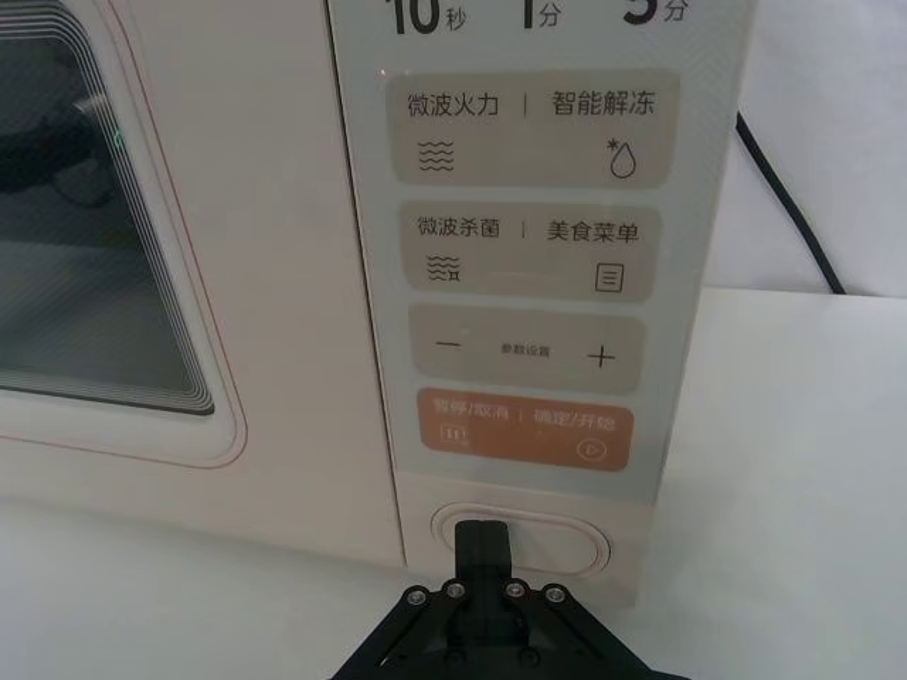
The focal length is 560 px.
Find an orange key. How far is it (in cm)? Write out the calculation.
Pixel: (526, 429)
Opposite edges: (419, 419), (631, 440)
Size in the image = sqrt((631 - 419)^2 + (440 - 419)^2) = 213 px
True size: about 5.9 cm
Depth = focal length * true size / size in the image = 560 * 5.9 / 213 = 15.5 cm
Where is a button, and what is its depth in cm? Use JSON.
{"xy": [570, 543], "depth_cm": 17.7}
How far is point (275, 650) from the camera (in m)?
0.196
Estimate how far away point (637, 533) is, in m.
0.169
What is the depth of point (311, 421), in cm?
17.3
